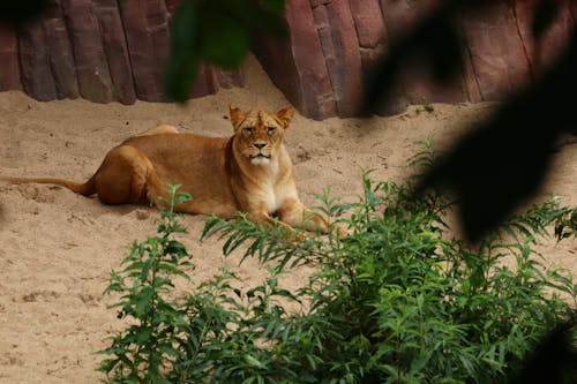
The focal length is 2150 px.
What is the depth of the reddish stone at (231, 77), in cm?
1798.4
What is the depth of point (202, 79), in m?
17.67
